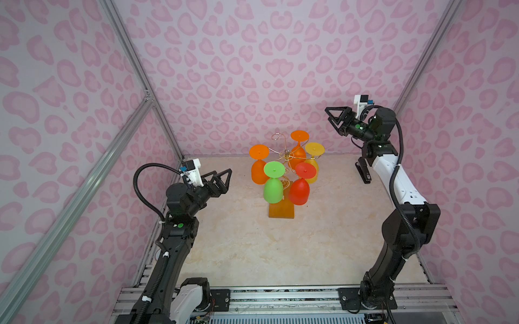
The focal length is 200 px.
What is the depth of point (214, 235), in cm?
92.1
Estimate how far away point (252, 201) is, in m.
1.03
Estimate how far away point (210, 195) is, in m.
0.67
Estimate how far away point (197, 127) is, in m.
1.11
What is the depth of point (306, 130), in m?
1.13
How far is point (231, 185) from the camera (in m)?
1.09
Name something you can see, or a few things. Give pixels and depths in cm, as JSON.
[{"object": "green wine glass", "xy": [273, 186], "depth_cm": 76.1}, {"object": "wooden rack base", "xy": [283, 208], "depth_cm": 98.6}]
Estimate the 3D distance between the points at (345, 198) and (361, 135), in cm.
44.5
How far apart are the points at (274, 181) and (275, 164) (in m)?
0.07
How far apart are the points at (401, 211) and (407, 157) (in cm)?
67.8
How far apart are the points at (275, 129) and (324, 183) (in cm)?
40.1
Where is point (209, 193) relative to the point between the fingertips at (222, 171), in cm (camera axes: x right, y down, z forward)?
-2.7, 7.2, -7.0
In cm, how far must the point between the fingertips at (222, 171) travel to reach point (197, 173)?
11.0
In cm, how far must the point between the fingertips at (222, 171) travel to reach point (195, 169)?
11.5
